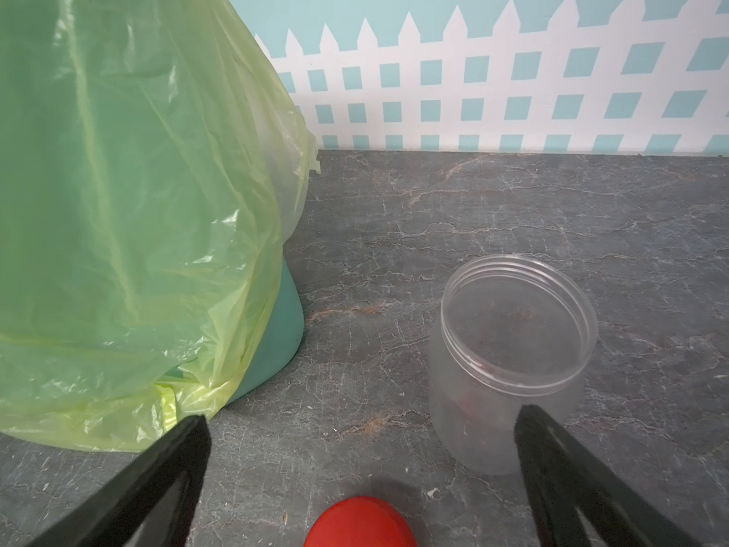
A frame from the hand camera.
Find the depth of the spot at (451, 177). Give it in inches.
Depth: 16.6 inches.

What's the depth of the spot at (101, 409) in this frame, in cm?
16.7 centimeters from the camera.

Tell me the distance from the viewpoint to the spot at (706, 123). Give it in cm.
The spot at (706, 123) sits about 38.2 centimeters away.

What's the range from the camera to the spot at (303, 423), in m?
I'd estimate 0.248 meters.

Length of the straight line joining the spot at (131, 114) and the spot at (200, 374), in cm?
About 13.7 centimeters, straight-line.

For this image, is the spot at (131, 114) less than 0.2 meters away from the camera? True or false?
True

